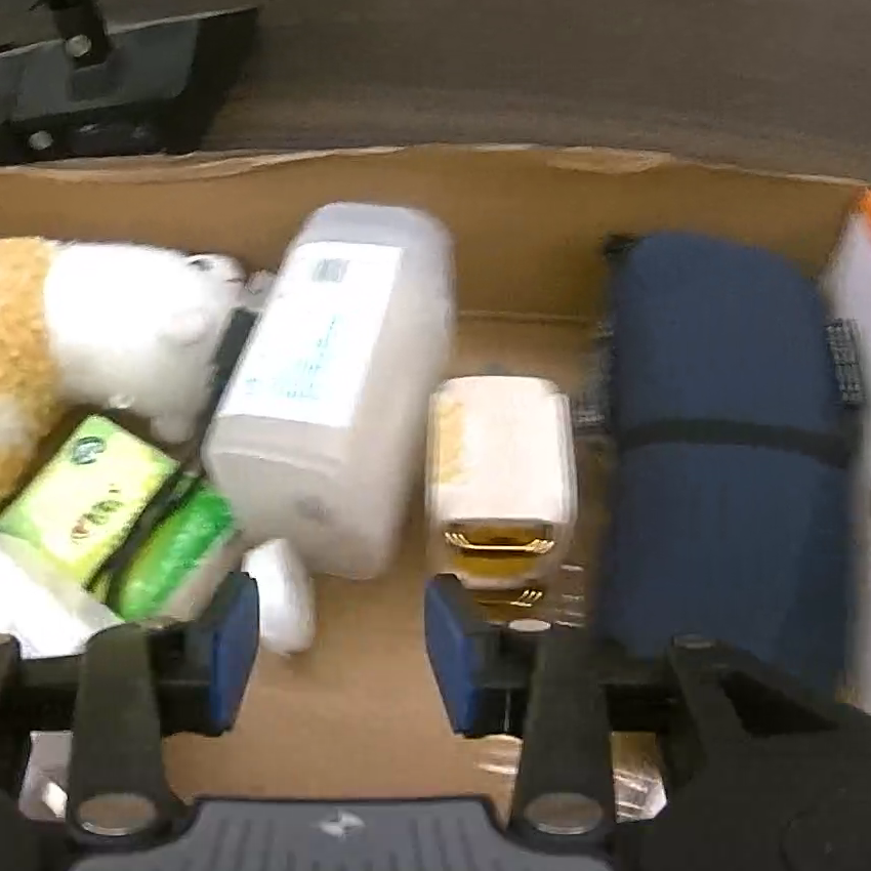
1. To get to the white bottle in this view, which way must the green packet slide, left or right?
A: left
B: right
B
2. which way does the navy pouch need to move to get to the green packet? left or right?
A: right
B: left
B
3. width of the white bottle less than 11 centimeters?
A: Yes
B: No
A
